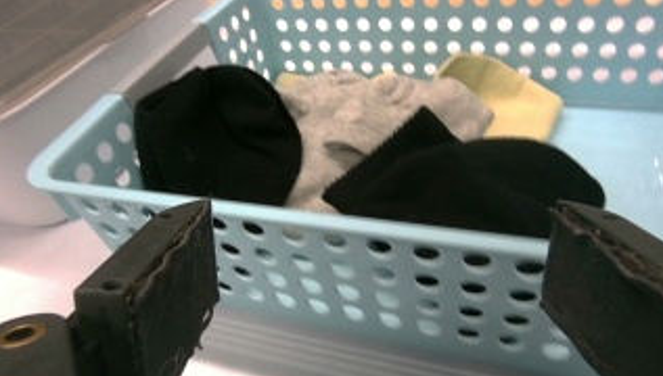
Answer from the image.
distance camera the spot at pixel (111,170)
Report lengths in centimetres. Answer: 21.5 cm
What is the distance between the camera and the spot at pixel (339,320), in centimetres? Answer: 18.8 cm
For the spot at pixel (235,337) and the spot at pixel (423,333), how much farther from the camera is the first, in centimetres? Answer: 3.2 cm
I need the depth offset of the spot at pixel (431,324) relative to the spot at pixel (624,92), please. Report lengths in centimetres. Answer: -10.7 cm
